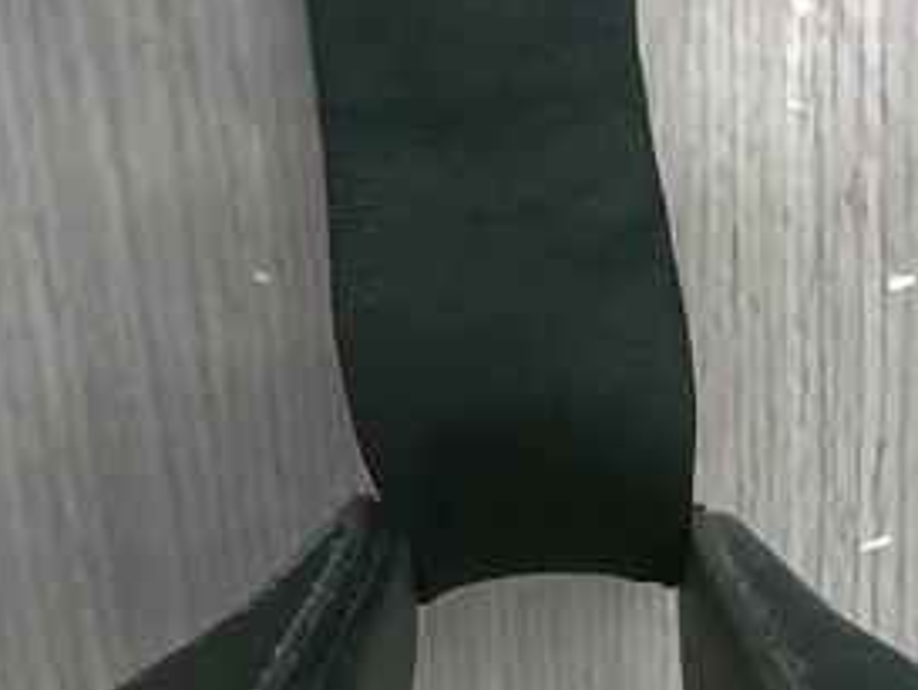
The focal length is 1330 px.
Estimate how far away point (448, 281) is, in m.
0.15
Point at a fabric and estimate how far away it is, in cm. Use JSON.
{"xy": [509, 307], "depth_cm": 15.3}
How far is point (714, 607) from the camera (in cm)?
11.3
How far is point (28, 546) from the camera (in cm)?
16.6
